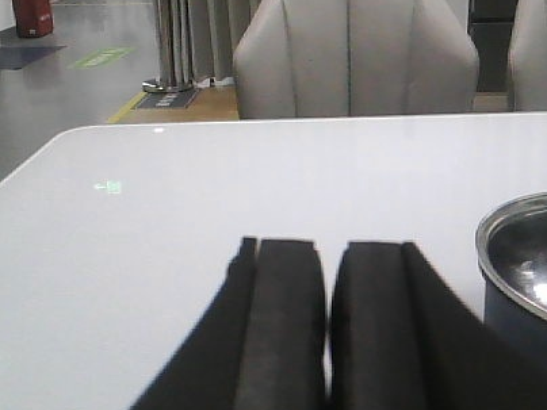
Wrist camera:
[request] how far is the surface at (519, 332) from the surface at (401, 71) in real life
Roughly is fine.
[reply] about 1.04 meters
[request] which is deeper the surface at (111, 181) or the surface at (401, 71)
[reply] the surface at (401, 71)
[request] depth from camera for the surface at (312, 340)
Roughly is fine.
[reply] about 0.09 meters
[request] I'd like the distance from the camera to the surface at (179, 252). Roughly is fine.
[reply] about 0.58 meters
[request] How far does the surface at (60, 188) lie from the point of view of this shot? Roughly is fine.
[reply] about 0.72 meters
[request] Let me know the depth of the surface at (336, 168). Roughly is fine.
[reply] about 0.73 meters
[request] depth from camera for the surface at (519, 332)
Roughly is fine.
[reply] about 0.33 meters
